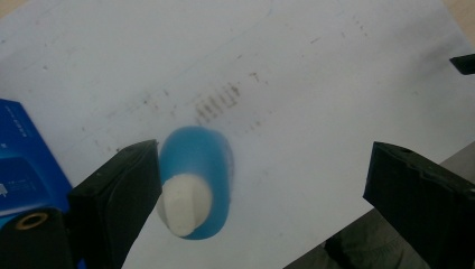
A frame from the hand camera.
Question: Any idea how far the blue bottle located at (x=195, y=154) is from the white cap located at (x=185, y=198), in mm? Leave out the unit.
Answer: 37

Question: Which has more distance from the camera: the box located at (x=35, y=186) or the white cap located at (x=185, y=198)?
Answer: box

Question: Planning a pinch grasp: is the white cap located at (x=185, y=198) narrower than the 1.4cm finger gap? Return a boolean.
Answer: false

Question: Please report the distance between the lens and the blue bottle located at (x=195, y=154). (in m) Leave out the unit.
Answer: 0.168

